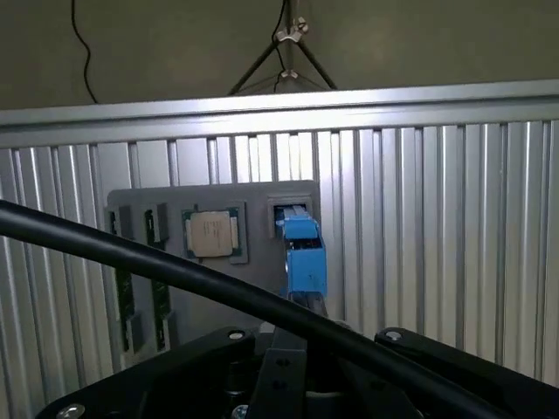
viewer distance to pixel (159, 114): 33 cm
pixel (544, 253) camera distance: 34 cm
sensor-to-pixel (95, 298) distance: 35 cm
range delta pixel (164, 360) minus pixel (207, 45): -106 cm
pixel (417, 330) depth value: 35 cm
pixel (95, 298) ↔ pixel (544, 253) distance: 46 cm
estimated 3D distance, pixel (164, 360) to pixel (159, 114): 29 cm
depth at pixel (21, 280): 35 cm
